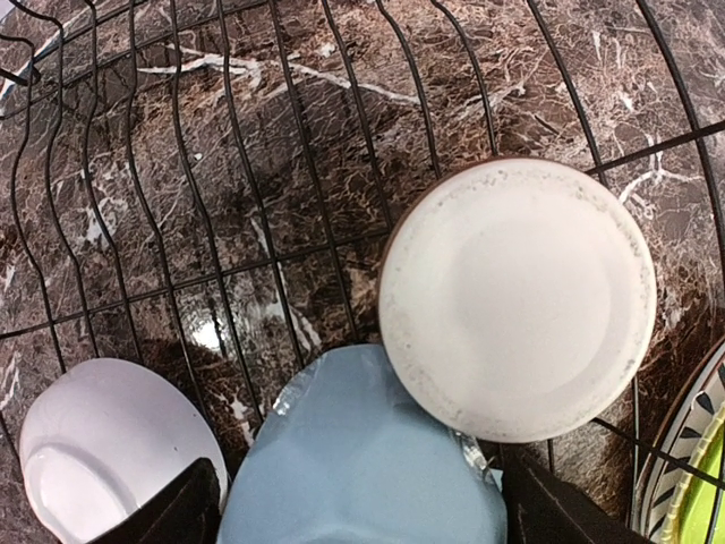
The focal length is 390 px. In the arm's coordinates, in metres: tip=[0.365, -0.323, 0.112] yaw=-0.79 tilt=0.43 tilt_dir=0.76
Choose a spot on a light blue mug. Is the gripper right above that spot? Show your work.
Light blue mug: at (348, 464)
Spot straight below the gripper: (359, 385)
Offset right in the image ≈ -0.004 m
Offset up in the image ≈ 0.015 m (measured in the arm's xy plane; from this camera angle, the point appears below the landing spot)
Image right, in the arm's axes = (cos(yaw), sin(yaw)) = (cos(-0.79), sin(-0.79)) = (0.704, -0.710)
Image up, in the arm's axes = (-sin(yaw), cos(yaw)) = (0.710, 0.704)
Move = offset right × image right + offset up × image up = -0.004 × (0.704, -0.710) + 0.015 × (0.710, 0.704) = (0.008, 0.013) m
New position = tip + move = (0.365, -0.323) + (0.008, 0.013) = (0.373, -0.310) m
Distance to move = √(0.008² + 0.013²) = 0.015 m
Lined up (within 0.02 m)? 0.015 < 0.02, so yes
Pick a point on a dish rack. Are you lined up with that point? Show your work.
Dish rack: at (175, 192)
Spot straight below the gripper: (359, 385)
Offset right in the image ≈ -0.095 m
Offset up in the image ≈ 0.100 m
Image right, in the arm's axes = (cos(yaw), sin(yaw)) = (cos(-0.79), sin(-0.79)) = (0.704, -0.710)
Image up, in the arm's axes = (-sin(yaw), cos(yaw)) = (0.710, 0.704)
Move = offset right × image right + offset up × image up = -0.095 × (0.704, -0.710) + 0.100 × (0.710, 0.704) = (0.004, 0.138) m
New position = tip + move = (0.365, -0.323) + (0.004, 0.138) = (0.369, -0.185) m
Distance to move = √(0.004² + 0.138²) = 0.138 m
Lined up (within 0.02 m)? 0.138 ≥ 0.02, so no
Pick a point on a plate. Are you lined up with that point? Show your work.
Plate: at (517, 306)
Spot straight below the gripper: (359, 385)
Offset right in the image ≈ 0.032 m
Offset up in the image ≈ 0.047 m
Image right, in the arm's axes = (cos(yaw), sin(yaw)) = (cos(-0.79), sin(-0.79)) = (0.704, -0.710)
Image up, in the arm's axes = (-sin(yaw), cos(yaw)) = (0.710, 0.704)
Move = offset right × image right + offset up × image up = 0.032 × (0.704, -0.710) + 0.047 × (0.710, 0.704) = (0.056, 0.010) m
New position = tip + move = (0.365, -0.323) + (0.056, 0.010) = (0.421, -0.313) m
Distance to move = √(0.056² + 0.010²) = 0.057 m
Lined up (within 0.02 m)? 0.057 ≥ 0.02, so no
